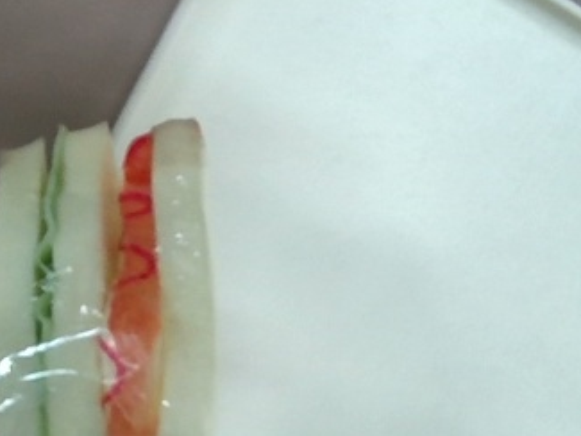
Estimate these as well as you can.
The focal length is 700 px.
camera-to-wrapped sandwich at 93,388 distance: 11.6cm.
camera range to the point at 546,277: 29.3cm.
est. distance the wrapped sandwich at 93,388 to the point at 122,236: 3.1cm.
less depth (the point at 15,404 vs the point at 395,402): The point at 15,404.
